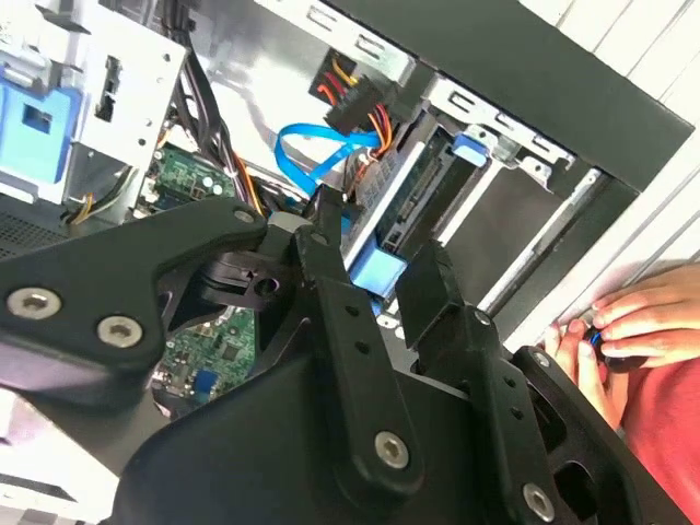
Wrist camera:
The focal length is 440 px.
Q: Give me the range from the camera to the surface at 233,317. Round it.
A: 44 cm.
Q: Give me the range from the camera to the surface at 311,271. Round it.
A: 10 cm.
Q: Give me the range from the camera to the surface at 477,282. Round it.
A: 30 cm.
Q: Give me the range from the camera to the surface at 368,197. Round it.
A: 28 cm.
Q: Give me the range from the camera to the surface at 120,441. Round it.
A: 6 cm.
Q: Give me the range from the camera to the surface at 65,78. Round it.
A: 19 cm.
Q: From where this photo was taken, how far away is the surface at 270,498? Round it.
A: 6 cm.
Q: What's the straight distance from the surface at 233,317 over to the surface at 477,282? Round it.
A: 25 cm.
